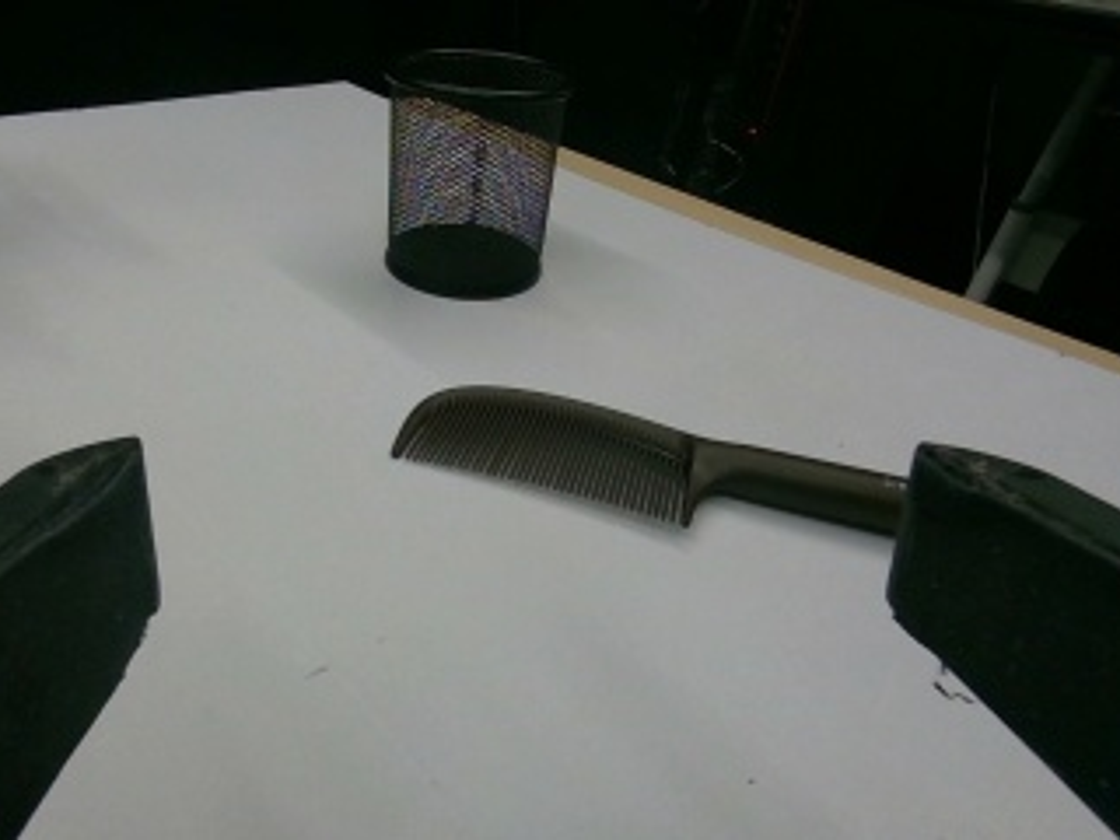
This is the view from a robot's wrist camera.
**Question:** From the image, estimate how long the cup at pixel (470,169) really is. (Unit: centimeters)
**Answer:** Around 12.6 cm, longest side.

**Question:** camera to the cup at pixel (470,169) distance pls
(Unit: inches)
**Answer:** 13.4 in or so.

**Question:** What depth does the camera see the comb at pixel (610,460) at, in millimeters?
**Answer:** I'd estimate 267 mm.

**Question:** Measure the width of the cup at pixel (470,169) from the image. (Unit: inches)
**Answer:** Best guess: 3.0 in.

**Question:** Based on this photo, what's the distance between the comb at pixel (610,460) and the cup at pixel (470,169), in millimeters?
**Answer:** ~153 mm

